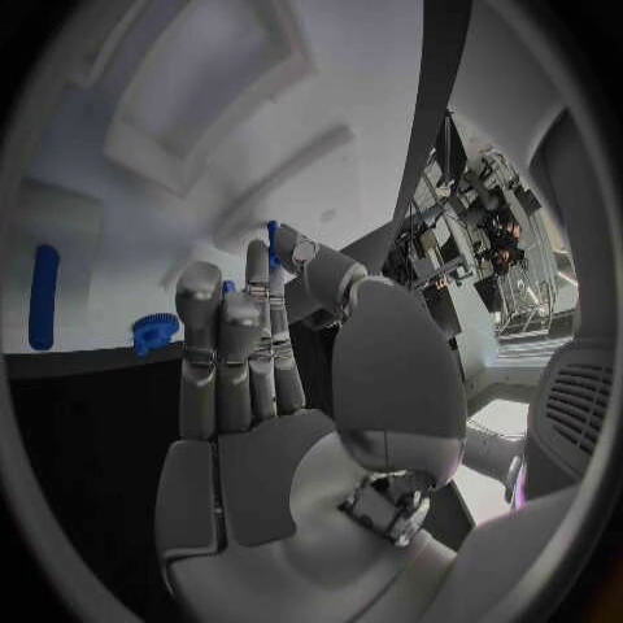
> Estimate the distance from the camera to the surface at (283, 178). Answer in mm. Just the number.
92
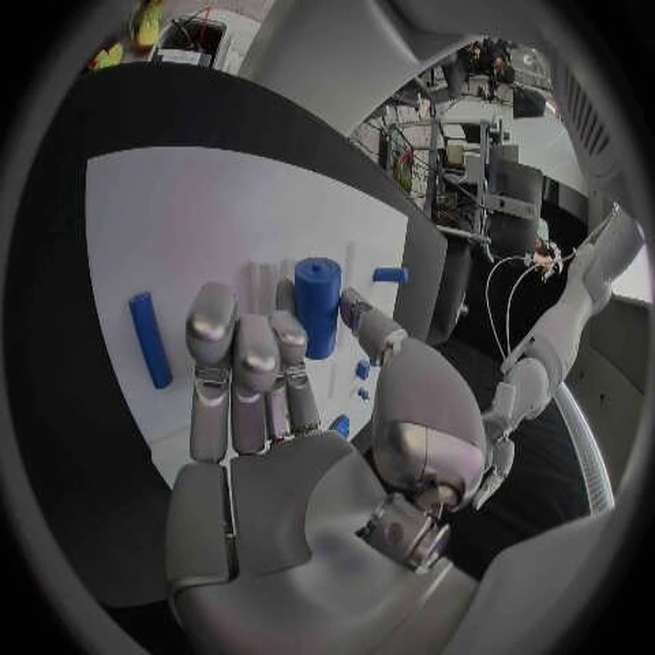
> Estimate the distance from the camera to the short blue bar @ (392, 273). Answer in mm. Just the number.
217
